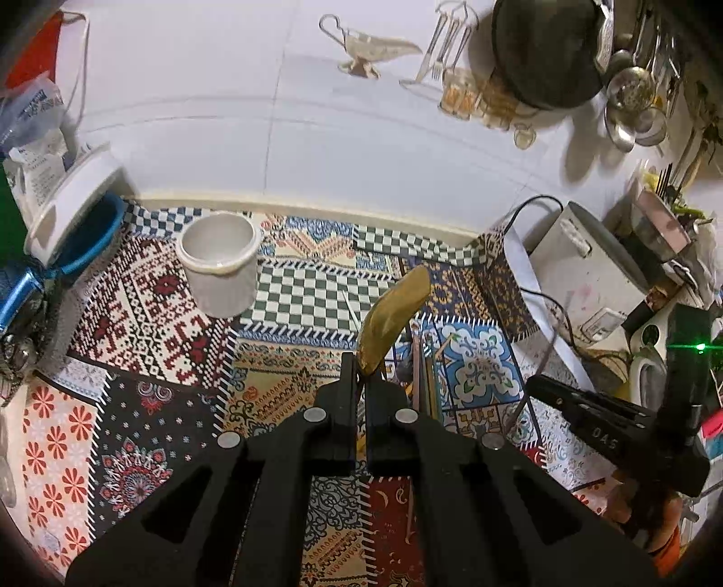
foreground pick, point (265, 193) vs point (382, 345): point (382, 345)
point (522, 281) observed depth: 0.434 meters
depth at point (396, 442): 0.070 meters
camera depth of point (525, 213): 0.477 meters
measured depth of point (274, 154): 0.349 meters
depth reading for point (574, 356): 0.354 meters
